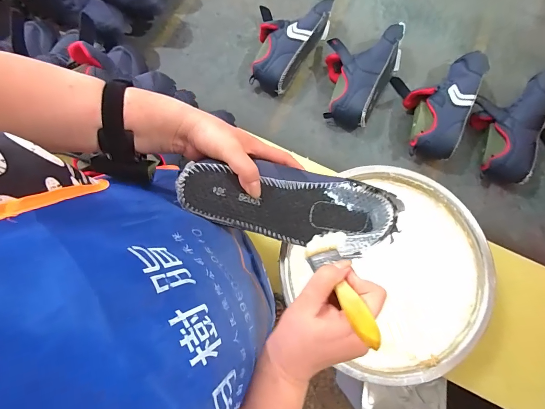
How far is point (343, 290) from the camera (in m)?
0.292
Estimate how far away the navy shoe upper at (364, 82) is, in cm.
71.6
